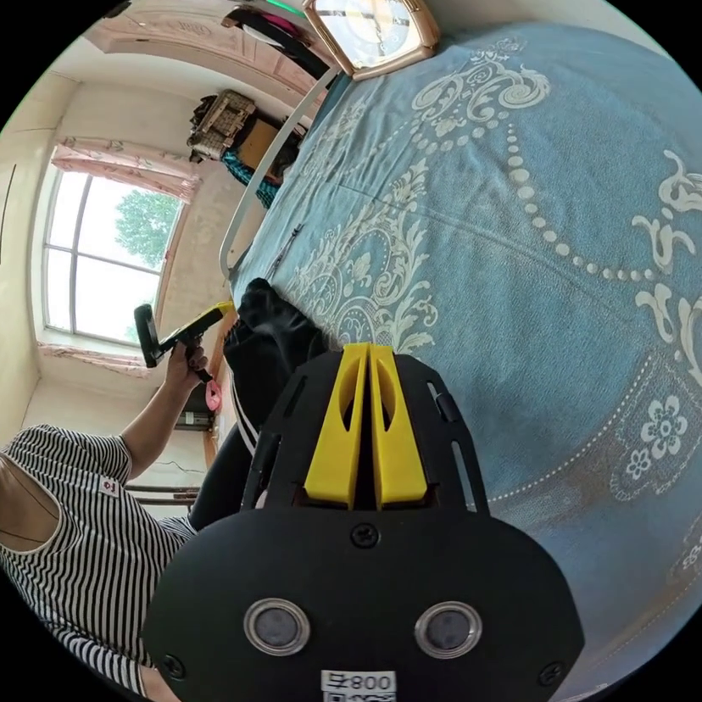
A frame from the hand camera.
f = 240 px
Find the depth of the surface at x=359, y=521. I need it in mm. 47 millimetres
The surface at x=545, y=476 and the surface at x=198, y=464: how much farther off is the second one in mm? 3249 millimetres
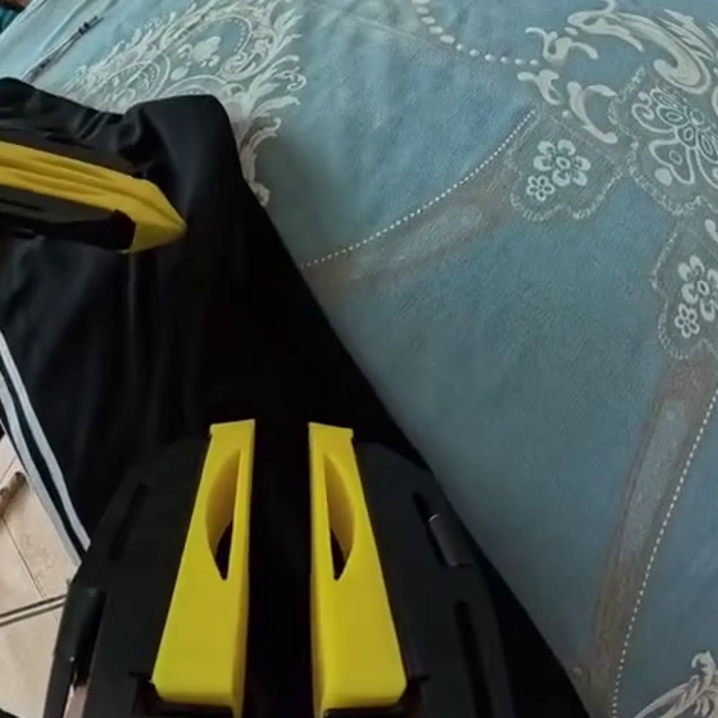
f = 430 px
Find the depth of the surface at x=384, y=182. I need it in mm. 318 millimetres
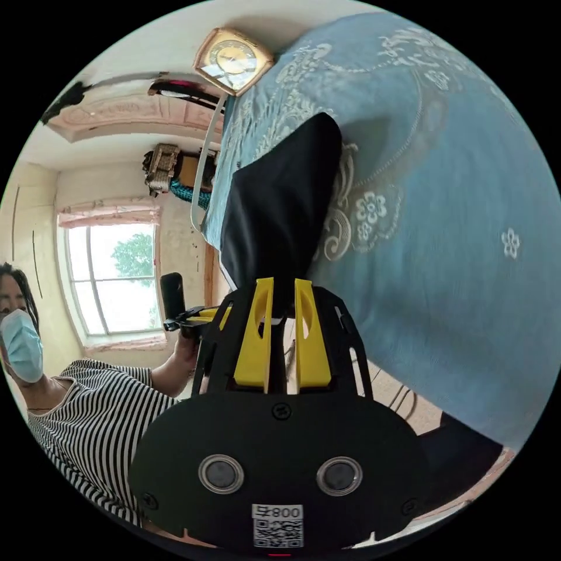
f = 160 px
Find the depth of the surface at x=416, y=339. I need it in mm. 123 millimetres
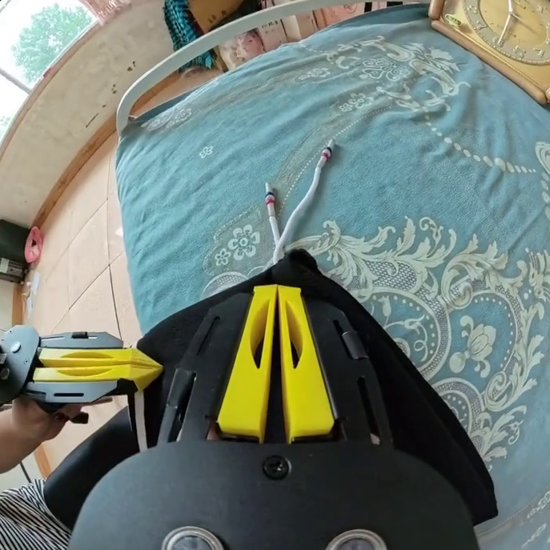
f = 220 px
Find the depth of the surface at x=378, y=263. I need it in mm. 239 millimetres
